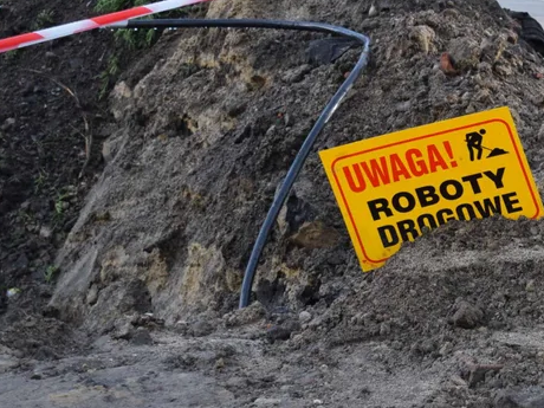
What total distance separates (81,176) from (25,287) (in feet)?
3.06

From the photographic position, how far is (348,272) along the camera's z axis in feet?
15.6

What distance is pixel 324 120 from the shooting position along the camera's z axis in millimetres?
5098

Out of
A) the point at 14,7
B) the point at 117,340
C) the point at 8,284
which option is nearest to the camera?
the point at 117,340

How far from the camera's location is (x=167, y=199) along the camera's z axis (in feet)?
19.7

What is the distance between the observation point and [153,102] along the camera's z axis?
6937 mm

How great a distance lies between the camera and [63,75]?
7.83m

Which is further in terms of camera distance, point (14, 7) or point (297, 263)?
point (14, 7)

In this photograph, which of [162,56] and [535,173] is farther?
[162,56]

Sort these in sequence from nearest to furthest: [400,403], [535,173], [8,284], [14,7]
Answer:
[400,403]
[535,173]
[8,284]
[14,7]

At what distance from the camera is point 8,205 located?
6.85m

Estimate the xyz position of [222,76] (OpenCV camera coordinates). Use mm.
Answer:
(-238, -625, 6648)

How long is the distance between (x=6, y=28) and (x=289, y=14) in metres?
2.66

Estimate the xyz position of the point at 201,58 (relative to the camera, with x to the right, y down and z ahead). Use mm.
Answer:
(-353, -736, 6881)

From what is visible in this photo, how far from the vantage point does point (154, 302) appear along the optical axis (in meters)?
5.66

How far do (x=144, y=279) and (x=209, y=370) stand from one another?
1.69 meters

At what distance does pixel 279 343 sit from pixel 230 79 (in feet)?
8.17

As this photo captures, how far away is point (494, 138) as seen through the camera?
14.9 feet

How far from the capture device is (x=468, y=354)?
3.94m

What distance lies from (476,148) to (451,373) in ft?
3.20

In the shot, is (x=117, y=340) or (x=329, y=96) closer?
(x=117, y=340)

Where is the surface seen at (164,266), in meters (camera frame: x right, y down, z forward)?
(-0.45, 0.26, 5.72)

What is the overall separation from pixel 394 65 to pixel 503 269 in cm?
157
